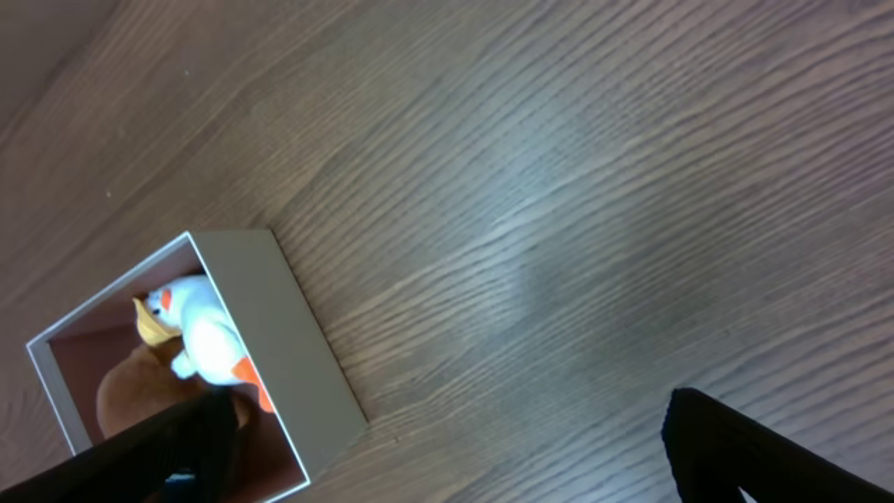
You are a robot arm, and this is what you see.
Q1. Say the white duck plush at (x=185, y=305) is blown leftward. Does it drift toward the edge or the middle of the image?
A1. the edge

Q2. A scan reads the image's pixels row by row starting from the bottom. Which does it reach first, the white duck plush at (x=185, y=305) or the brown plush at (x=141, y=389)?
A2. the brown plush

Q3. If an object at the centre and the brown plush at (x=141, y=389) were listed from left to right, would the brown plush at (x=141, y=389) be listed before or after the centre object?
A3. before

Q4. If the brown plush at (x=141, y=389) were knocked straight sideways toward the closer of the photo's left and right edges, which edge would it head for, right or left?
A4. left

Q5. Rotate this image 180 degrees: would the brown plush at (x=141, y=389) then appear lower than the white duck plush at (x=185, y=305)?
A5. no

